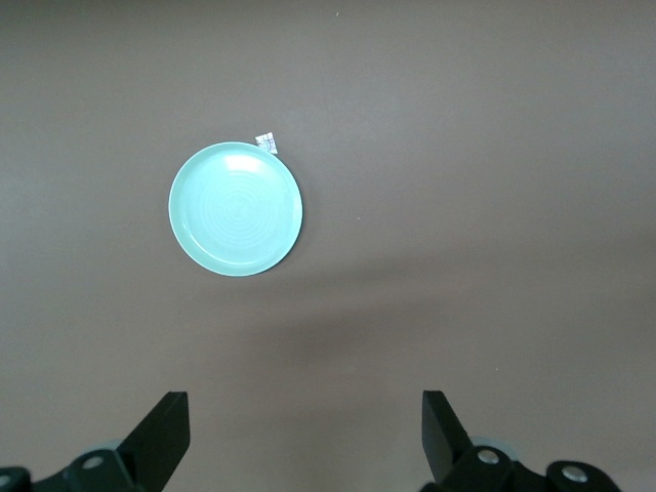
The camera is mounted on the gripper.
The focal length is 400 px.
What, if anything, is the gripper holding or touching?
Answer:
The gripper isn't holding or visibly touching anything, as its fingers are open and empty.
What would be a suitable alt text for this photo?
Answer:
A round mint-green plate with a small white tag at its edge lies on a plain grey-brown surface, with two black gripper fingers below.
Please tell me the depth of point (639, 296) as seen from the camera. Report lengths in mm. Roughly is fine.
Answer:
574 mm from the camera.
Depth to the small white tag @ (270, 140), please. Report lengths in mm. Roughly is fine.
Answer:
I'd say 552 mm.
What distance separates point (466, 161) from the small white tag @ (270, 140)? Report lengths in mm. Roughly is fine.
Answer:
Somewhere around 275 mm.
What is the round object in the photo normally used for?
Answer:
It is normally used for serving or eating food.
